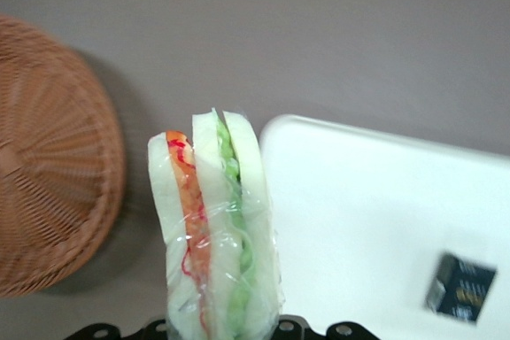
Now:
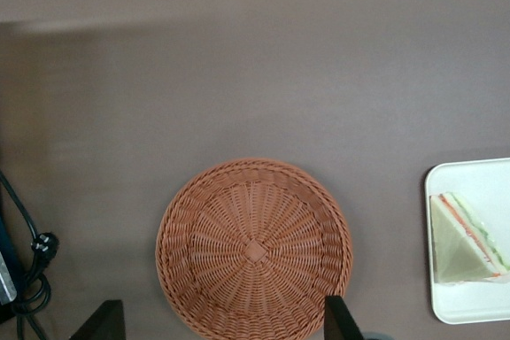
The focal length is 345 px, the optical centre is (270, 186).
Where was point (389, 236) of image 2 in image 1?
hidden
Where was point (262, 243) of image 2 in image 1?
[18, 152]
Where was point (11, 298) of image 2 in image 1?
out of view
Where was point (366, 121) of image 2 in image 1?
[206, 29]
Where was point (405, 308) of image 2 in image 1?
hidden
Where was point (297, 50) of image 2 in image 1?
out of view
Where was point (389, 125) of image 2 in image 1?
[236, 43]
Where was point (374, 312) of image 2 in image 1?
[157, 289]
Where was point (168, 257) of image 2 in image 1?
out of view
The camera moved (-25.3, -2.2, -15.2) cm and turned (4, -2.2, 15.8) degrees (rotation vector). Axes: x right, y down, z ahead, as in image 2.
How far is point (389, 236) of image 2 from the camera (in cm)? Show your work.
In image 1: hidden, so can't triangulate
Depth ~ 56.2 cm
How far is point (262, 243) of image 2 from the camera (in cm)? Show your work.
In image 1: (18, 152)
Lens distortion: small
With the camera's turn undone = (18, 152) rotated by (-4, 2.2, -15.8) degrees = (41, 243)
Parallax in x = 41 - 262 = -221 px
Pixels from centre = 41 - 270 = -229 px
Depth = (focal length * move right - pixels from centre * move ahead) / parallax = (345 * (-25.3) - (-229) * (-15.2)) / (-221) = (-8728.5 - 3480.8) / (-221) = -12209.3 / (-221) = 55.2 cm
